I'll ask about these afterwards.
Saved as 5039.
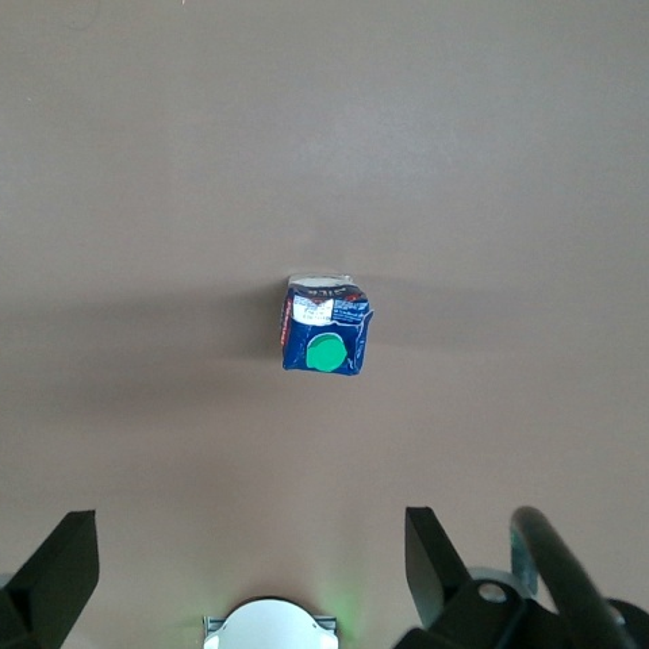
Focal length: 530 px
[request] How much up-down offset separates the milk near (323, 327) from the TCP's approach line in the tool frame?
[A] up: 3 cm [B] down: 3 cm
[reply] A
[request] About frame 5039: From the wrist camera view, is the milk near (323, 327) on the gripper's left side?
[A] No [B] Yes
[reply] A
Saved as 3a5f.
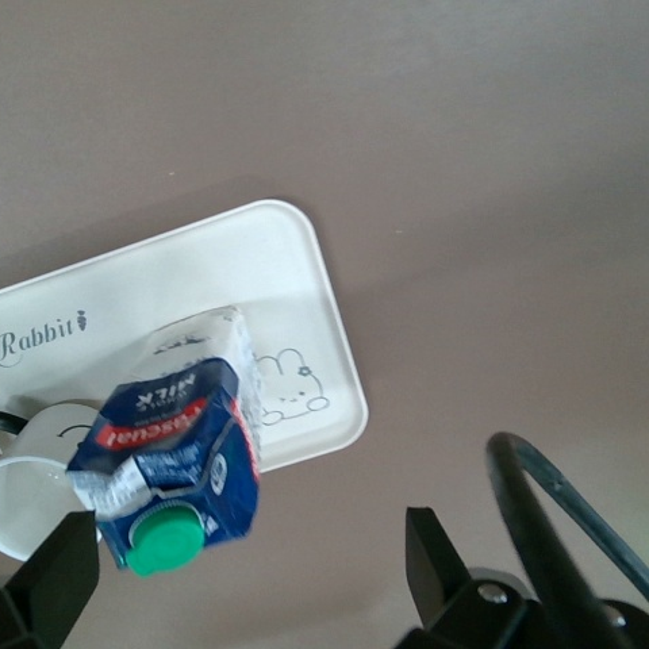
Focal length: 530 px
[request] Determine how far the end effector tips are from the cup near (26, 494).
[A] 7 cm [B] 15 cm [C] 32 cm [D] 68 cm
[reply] C
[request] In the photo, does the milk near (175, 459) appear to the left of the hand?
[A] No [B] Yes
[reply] B
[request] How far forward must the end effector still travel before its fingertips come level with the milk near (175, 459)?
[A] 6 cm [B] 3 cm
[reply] A
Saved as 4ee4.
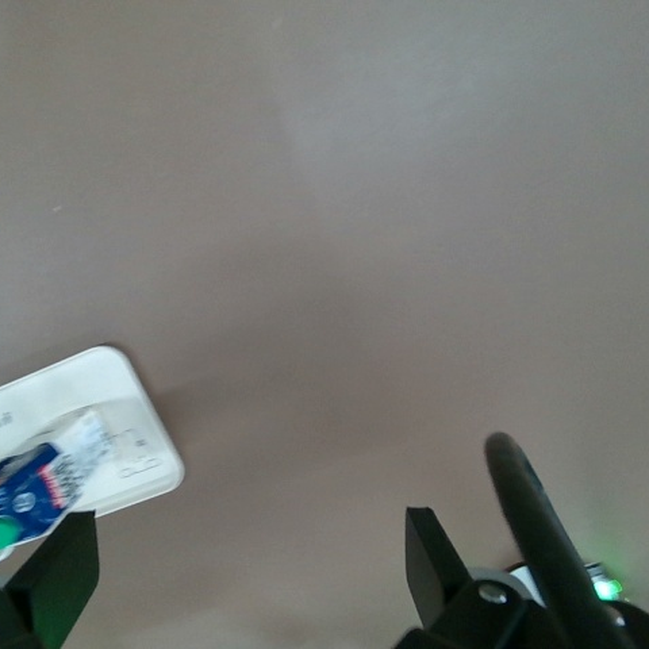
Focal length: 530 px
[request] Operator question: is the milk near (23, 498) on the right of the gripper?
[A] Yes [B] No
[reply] B
